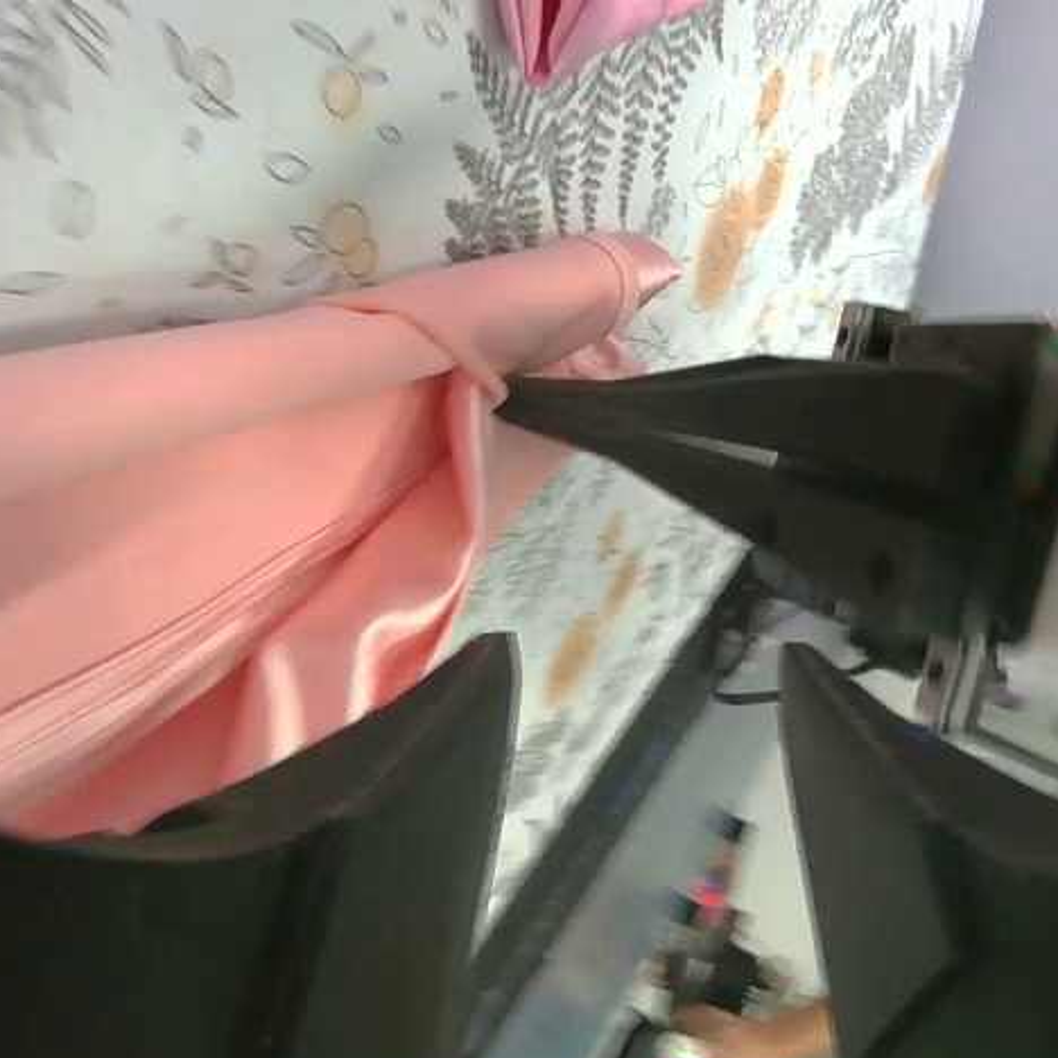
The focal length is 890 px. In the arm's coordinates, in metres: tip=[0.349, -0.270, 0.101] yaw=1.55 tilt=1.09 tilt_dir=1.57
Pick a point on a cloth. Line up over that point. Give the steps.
Cloth: at (220, 530)
Spot straight below the gripper: (282, 496)
Gap right in the picture: about -0.014 m
Gap up in the picture: about 0.003 m
Picture right, in the arm's axes = (cos(yaw), sin(yaw)) = (cos(1.55), sin(1.55)) = (0.021, 1.000)
Picture up, in the arm's axes = (-sin(yaw), cos(yaw)) = (-1.000, 0.021)
Move = gap right * picture right + gap up * picture up = -0.014 * (0.021, 1.000) + 0.003 * (-1.000, 0.021) = (-0.003, -0.014) m
Target = tip + move = (0.349, -0.270) + (-0.003, -0.014) = (0.346, -0.284) m
Length of the move = sqrt((-0.003)^2 + (-0.014)^2) = 0.014 m
Lined up already (within 0.02 m)? 0.014 < 0.02, so yes
